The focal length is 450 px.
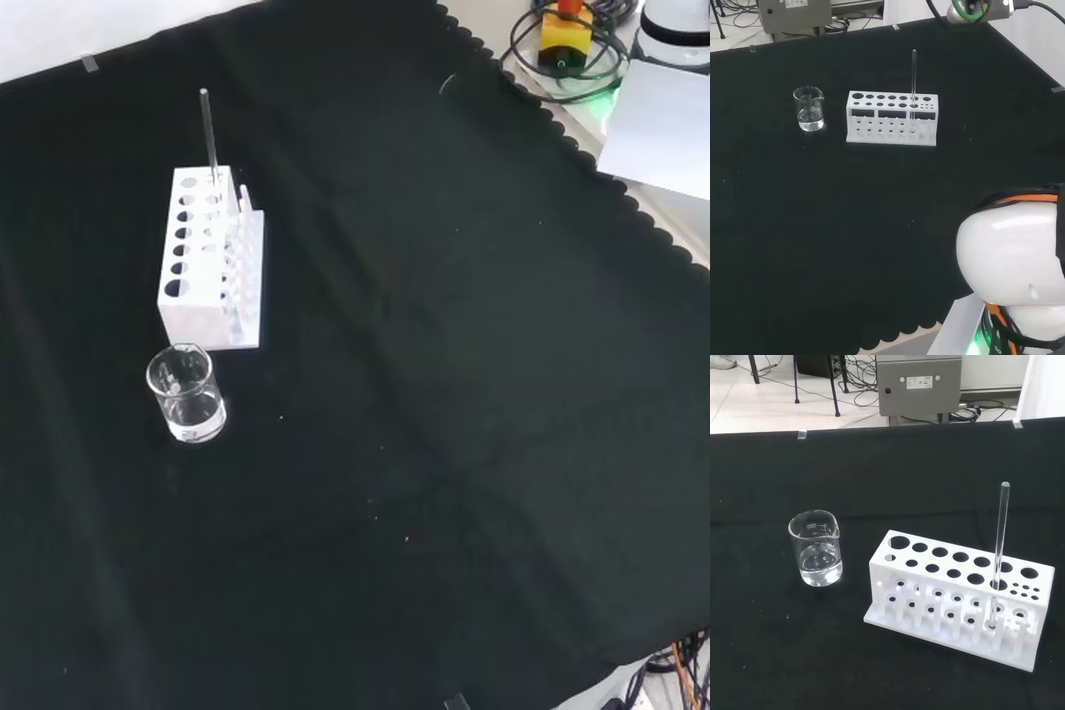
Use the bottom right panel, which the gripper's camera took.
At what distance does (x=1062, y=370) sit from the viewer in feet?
4.515

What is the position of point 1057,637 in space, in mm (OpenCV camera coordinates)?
(224, 139, 594)

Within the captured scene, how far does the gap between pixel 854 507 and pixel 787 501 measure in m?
0.131

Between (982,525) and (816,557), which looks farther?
(982,525)

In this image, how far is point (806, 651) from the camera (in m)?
0.598

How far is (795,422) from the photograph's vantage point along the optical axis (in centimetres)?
273.0

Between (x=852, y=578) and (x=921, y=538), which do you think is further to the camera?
(x=852, y=578)

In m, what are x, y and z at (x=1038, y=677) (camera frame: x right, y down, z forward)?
(0.185, 0.178, 0.551)

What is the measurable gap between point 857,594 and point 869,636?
7.9cm

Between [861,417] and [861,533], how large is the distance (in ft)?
6.920

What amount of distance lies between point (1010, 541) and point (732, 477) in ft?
1.846

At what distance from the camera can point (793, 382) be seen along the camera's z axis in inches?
125.96

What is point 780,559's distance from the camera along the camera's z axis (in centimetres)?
73.3

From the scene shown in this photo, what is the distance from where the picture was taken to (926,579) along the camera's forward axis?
57.2 cm

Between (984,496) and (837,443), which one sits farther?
(837,443)

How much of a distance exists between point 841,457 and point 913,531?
0.952 ft

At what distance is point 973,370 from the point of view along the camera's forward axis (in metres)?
2.820

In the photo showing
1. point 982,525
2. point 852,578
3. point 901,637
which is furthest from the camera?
point 982,525

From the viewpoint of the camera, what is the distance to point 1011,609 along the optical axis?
546mm

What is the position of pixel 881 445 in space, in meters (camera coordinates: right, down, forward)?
(-0.014, -0.195, 1.006)

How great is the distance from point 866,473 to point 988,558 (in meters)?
0.404

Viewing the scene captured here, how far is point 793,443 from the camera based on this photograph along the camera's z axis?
1021mm

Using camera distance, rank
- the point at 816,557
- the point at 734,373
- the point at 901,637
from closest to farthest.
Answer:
the point at 901,637, the point at 816,557, the point at 734,373
